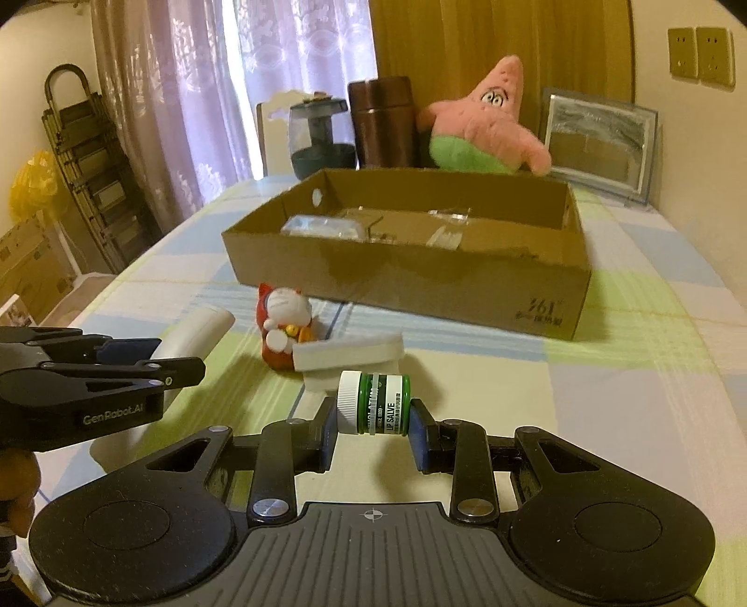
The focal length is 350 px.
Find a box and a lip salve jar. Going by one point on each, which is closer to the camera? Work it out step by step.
Box: pixel (517, 271), depth ~ 22.3 cm
Lip salve jar: pixel (372, 401), depth ~ 12.5 cm
Compare the depths: 12.5 < 22.3
Closer to the camera: lip salve jar
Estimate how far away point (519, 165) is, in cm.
48.1
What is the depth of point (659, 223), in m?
0.386
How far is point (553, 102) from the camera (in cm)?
46.4
